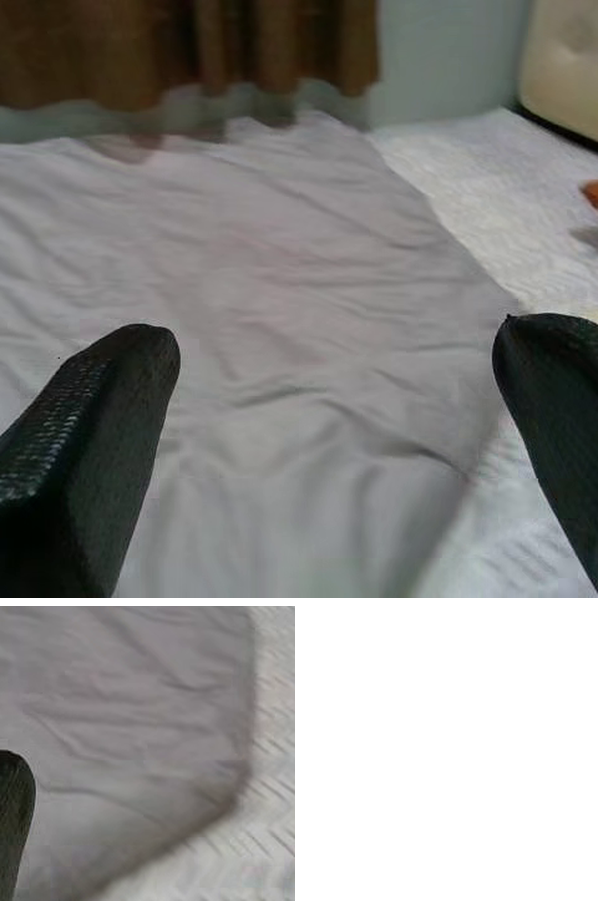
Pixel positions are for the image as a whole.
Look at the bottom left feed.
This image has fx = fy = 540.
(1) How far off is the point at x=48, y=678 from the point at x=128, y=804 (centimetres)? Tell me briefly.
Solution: The straight-line distance between the point at x=128, y=804 and the point at x=48, y=678 is 32 cm.
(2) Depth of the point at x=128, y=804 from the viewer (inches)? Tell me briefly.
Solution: The camera is separated from the point at x=128, y=804 by 17 in.
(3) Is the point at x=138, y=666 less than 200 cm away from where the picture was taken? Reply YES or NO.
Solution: YES
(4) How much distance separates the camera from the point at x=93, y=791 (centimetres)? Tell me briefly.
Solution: In camera coordinates, the point at x=93, y=791 has a depth of 45 cm.
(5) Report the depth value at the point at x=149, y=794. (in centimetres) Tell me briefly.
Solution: From where the picture was taken, the point at x=149, y=794 is about 44 cm away.
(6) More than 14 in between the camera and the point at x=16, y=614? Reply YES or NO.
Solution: YES
